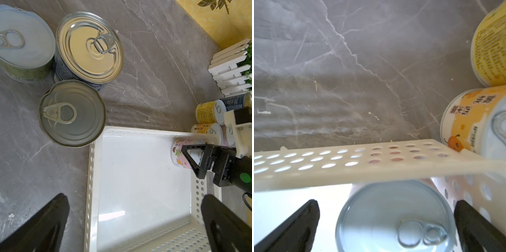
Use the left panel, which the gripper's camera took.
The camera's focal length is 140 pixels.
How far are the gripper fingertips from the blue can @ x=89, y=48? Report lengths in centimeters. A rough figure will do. My estimate: 17 centimeters.
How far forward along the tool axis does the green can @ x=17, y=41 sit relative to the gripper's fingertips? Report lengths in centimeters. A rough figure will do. Approx. 14 centimeters.
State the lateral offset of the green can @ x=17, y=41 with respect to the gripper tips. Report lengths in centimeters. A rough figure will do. Around 15 centimeters left.
